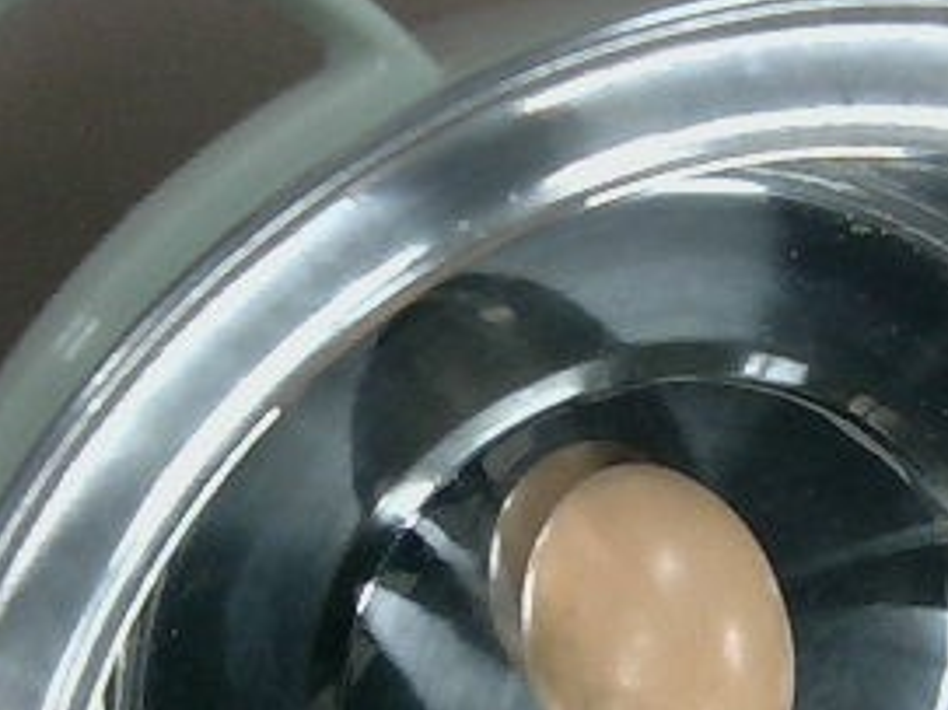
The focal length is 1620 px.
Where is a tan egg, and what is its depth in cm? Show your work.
Location: (659, 648)
Edges: (540, 696), (777, 591)
Span in the image = √((777 − 540)² + (696 − 591)²) = 259 px
Actual span ≈ 4.0 cm
Distance from the camera = focal length × actual span ÷ span in the image = 1620 × 4.0 ÷ 259 = 25.0 cm
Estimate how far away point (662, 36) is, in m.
0.173
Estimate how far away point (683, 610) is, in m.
0.242
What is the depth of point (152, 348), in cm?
16.8
